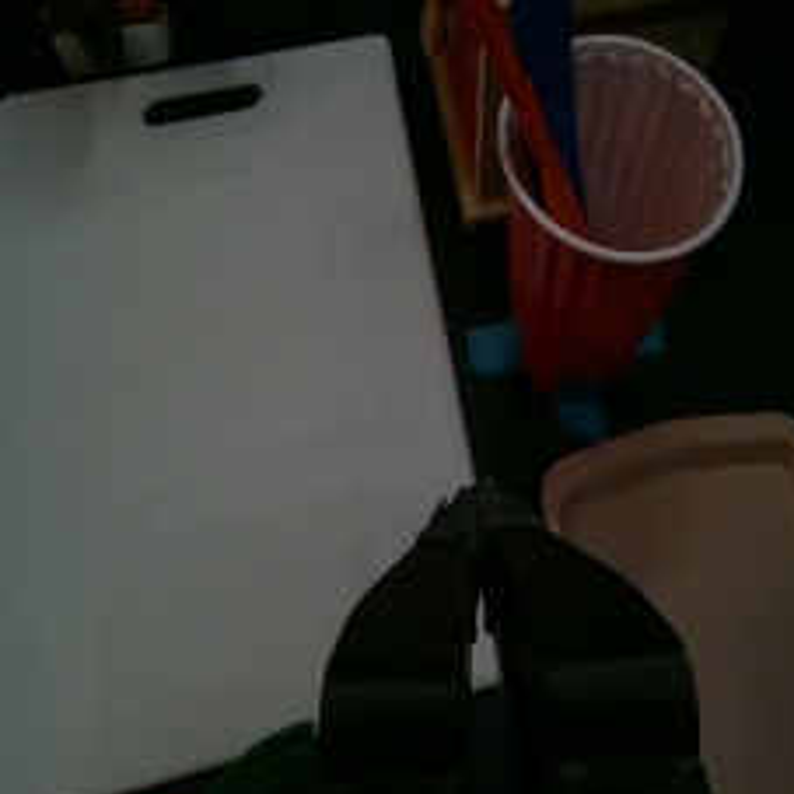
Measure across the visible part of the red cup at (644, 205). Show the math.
Physical span ~ 8.5 cm
Opposite edges: (508, 218), (738, 197)
Apparent span = sqrt((738 - 508)**2 + (218 - 197)**2) = 231 px
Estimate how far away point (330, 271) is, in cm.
32.3
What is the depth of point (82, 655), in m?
0.239
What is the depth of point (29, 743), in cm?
22.5
